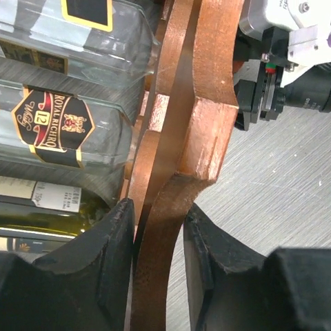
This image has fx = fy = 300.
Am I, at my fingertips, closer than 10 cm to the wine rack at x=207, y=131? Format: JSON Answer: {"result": true}
